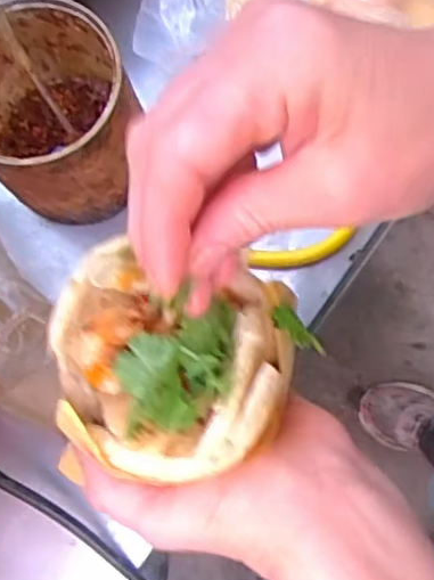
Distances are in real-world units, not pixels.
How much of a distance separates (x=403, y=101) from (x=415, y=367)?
1030 millimetres

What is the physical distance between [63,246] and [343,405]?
0.790 meters

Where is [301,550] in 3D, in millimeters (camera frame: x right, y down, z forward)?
(30, 93, 250)

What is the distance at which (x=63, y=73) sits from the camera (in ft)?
1.551

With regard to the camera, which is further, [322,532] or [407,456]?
[407,456]

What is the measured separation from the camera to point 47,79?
476 mm

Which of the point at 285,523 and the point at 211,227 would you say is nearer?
the point at 211,227

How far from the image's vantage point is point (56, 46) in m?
0.447

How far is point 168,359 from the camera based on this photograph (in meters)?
0.246

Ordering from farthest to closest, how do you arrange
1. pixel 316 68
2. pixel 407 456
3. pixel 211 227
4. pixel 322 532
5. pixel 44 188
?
pixel 407 456
pixel 44 188
pixel 322 532
pixel 211 227
pixel 316 68

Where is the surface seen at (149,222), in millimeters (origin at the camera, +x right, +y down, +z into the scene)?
(-18, -18, 200)

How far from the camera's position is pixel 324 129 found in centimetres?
19.6

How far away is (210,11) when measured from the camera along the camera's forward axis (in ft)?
1.468

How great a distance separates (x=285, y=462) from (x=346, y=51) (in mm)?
150

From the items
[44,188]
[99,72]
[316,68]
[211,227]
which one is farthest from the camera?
[99,72]

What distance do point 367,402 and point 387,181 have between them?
0.996 meters

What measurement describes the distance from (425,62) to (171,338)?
120mm

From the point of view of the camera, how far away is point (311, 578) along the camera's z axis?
245mm

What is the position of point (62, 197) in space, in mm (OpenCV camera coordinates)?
(-90, -54, 429)

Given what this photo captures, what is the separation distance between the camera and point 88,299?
0.272m

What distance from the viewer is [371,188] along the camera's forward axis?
0.651ft

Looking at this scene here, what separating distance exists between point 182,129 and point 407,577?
169mm

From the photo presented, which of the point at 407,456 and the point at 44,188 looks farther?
the point at 407,456
